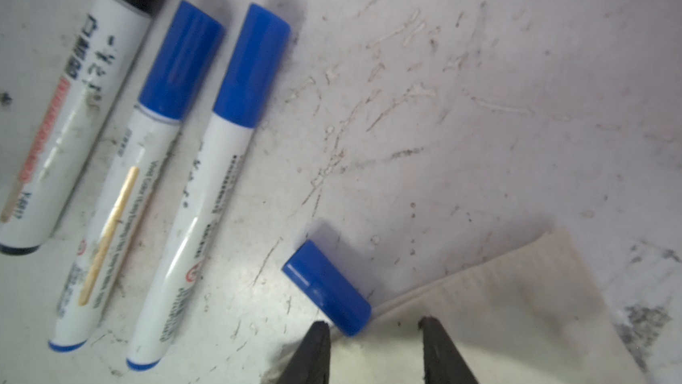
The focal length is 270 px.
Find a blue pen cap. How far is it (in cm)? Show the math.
Position in the image: (193, 37)
Edge pixels: (158, 113), (204, 12)
Apparent size = √((204 - 158)² + (113 - 12)²) = 111 px
Actual size ≈ 3.4 cm
Distance from the camera = focal length × actual size / apparent size = 270 × 3.4 / 111 = 8.3 cm
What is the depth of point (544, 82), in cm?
8.8
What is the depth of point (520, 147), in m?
0.092
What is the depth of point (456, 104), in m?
0.092
